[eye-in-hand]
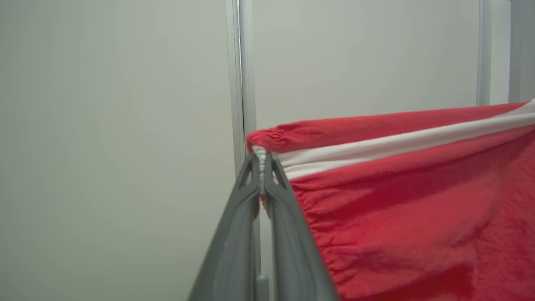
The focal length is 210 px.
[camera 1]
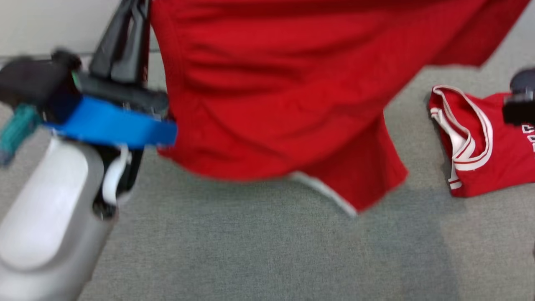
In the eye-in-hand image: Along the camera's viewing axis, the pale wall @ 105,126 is 482 millimetres out.
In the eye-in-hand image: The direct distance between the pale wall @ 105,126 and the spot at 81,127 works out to 50 millimetres.
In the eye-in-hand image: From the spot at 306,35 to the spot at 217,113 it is 352 millimetres.
